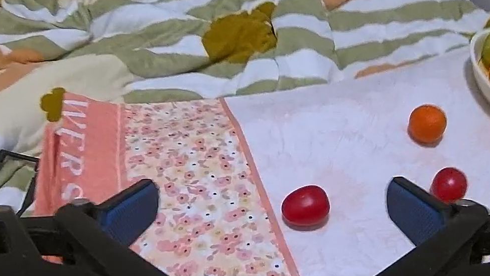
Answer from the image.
To swap the red tomato seen at 305,208 and the red fruit seen at 448,185, which way should someone at the camera slide the red fruit seen at 448,185, right or left?
Answer: left
If the red fruit seen at 448,185 drifted to the right in the image, would it gain clearance from the red tomato seen at 305,208?
Answer: yes
